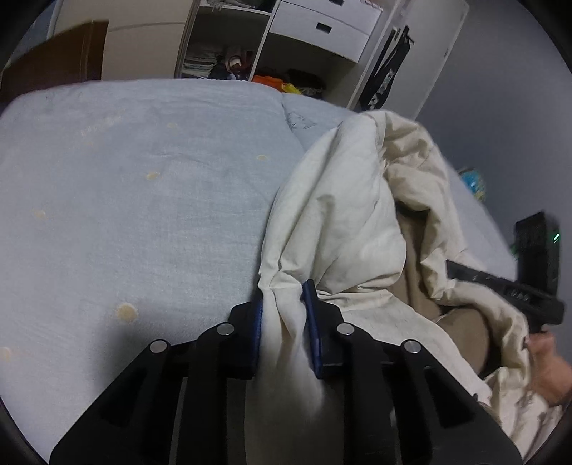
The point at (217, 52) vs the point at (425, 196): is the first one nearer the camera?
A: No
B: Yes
A
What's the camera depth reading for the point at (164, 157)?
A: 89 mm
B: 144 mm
B
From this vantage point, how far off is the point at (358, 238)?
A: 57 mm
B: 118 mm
B
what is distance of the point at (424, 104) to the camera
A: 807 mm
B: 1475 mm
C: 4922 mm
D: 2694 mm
B
